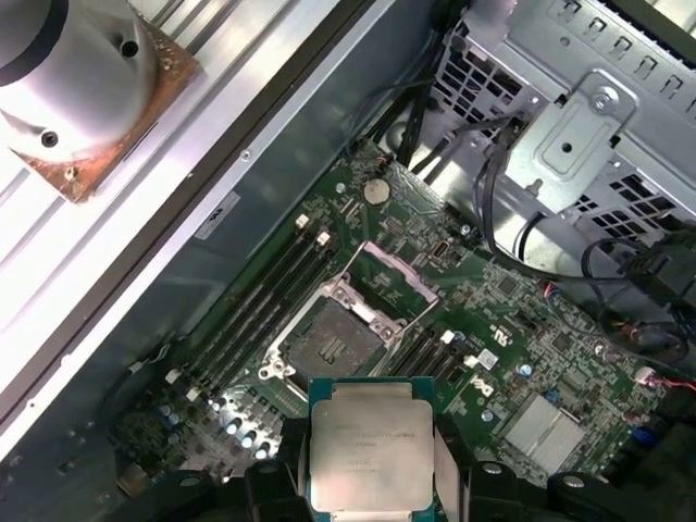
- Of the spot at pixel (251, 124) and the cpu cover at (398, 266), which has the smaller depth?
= spot at pixel (251, 124)
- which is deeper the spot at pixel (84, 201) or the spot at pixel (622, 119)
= spot at pixel (84, 201)
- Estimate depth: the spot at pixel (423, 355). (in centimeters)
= 31.9
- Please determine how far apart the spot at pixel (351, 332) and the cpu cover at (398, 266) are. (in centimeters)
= 6.1
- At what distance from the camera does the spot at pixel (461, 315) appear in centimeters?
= 32.7
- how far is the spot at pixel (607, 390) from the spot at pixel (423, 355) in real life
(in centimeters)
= 14.2
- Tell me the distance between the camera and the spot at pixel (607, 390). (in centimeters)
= 32.1
